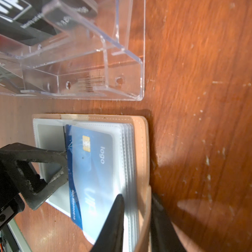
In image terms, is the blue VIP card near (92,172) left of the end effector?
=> yes
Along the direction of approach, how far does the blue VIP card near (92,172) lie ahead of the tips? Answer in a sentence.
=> The approach-axis offset between the TCP and the blue VIP card near (92,172) is 20mm.
